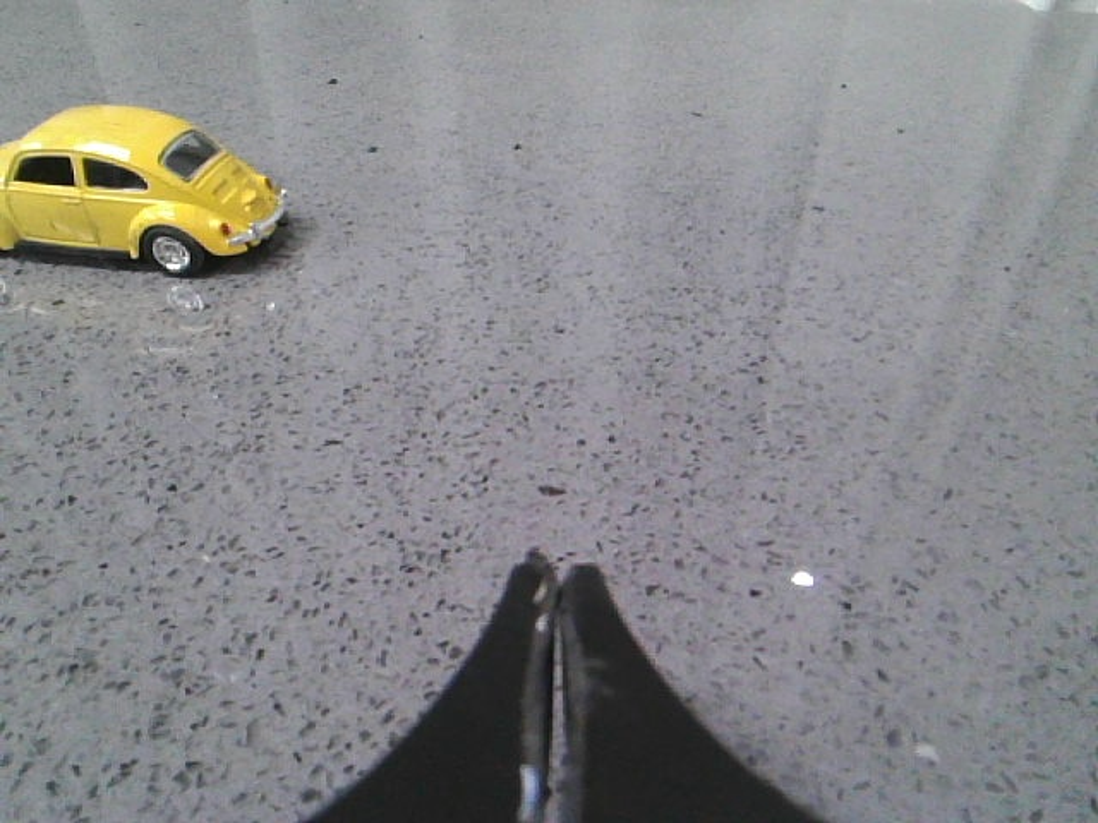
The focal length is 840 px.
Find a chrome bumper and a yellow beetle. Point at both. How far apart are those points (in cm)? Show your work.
Chrome bumper: pixel (261, 230), depth ≈ 26.7 cm
Yellow beetle: pixel (115, 179), depth ≈ 25.2 cm
Difference in the image plane ≈ 3.9 cm
Depth difference = 26.7 - 25.2 = 1.5 cm
Total distance = sqrt(difference in the image plane^2 + depth difference^2) = sqrt(3.9^2 + 1.5^2) = 4.2 cm
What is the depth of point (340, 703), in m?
0.148
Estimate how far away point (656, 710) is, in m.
0.077
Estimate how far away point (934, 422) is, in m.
0.214
